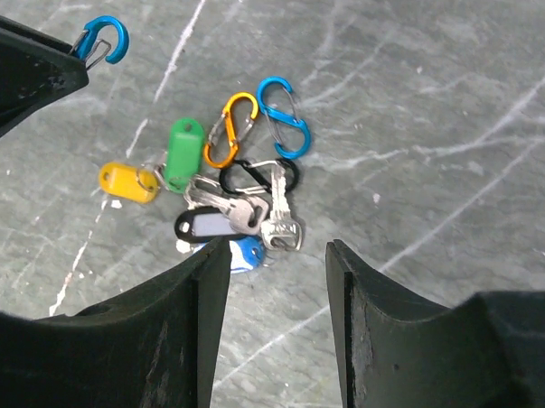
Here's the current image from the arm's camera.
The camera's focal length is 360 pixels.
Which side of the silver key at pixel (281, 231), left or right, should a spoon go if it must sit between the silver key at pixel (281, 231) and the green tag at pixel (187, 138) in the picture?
Left

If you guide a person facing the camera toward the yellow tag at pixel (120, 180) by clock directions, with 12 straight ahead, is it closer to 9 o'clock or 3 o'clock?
3 o'clock

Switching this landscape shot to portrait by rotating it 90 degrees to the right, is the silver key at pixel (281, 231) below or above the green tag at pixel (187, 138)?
Below

